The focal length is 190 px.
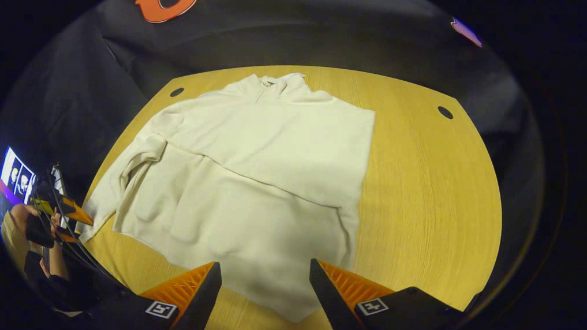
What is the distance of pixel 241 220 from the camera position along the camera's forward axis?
0.765 feet

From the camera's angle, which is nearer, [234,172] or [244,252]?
[244,252]

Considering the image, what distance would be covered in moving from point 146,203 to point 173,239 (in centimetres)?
9.6

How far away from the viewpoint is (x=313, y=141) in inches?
12.64

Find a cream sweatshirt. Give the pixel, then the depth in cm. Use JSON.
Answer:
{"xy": [264, 158], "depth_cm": 30.0}

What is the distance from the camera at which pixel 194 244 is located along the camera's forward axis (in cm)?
21.8

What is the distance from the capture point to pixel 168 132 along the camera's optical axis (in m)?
0.355

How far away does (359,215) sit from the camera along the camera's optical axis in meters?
0.251

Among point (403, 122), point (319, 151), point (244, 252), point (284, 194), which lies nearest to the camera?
point (244, 252)

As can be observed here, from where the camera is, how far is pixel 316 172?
0.916ft

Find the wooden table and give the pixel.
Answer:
(425, 199)

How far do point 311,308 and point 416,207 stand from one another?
234 millimetres

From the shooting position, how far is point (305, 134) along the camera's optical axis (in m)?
0.331

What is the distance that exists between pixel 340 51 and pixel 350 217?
0.536 m

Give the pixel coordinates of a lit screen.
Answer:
(15, 179)

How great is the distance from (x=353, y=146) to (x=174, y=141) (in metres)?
0.365

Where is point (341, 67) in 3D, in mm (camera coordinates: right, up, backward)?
(173, 366, -523)

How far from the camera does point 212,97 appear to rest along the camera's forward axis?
0.416m

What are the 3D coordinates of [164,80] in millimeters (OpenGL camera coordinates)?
(-551, 457, -600)
